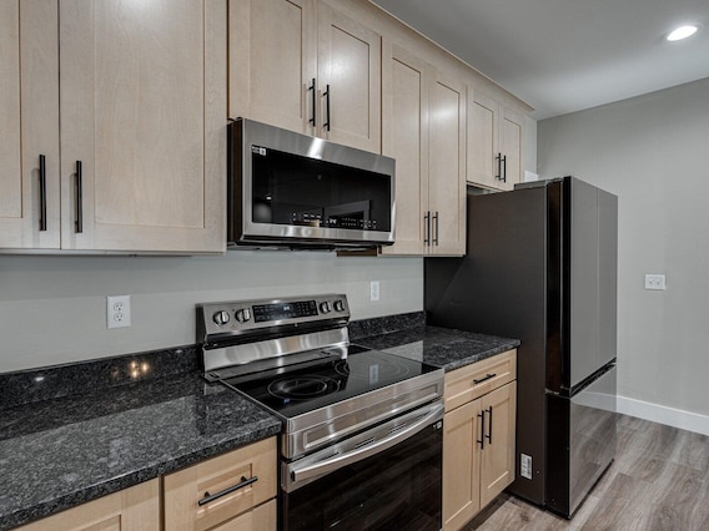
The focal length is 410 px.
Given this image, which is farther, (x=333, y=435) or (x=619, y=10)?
(x=619, y=10)

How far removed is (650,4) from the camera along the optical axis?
1982 millimetres

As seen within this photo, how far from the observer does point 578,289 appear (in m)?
2.09

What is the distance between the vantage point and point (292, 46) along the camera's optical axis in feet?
4.94

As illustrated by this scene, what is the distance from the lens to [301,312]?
71.7 inches

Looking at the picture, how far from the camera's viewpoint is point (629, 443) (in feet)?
9.47

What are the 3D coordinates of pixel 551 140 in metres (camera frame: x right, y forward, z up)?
(1.74, 3.70, 1.11)

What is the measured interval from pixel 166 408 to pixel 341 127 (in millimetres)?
1197

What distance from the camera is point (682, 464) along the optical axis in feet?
8.52

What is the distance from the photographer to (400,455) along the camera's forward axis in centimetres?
145

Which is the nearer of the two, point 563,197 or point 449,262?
point 563,197

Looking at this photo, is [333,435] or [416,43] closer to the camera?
[333,435]

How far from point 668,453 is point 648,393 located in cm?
59

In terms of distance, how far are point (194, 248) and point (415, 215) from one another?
3.69 feet

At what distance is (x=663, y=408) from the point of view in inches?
124

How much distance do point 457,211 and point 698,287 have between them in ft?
6.69

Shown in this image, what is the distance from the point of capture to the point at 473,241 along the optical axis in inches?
93.4

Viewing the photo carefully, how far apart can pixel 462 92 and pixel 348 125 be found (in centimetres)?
95

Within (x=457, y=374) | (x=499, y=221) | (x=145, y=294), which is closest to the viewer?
(x=145, y=294)

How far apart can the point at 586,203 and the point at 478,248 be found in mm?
574

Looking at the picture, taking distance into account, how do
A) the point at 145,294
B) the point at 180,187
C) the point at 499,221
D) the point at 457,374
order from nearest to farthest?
the point at 180,187 < the point at 145,294 < the point at 457,374 < the point at 499,221

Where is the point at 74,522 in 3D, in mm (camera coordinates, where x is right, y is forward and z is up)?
(-562, 811, -517)

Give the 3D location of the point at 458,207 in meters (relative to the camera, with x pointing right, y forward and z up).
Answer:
(0.58, 2.32, 0.32)
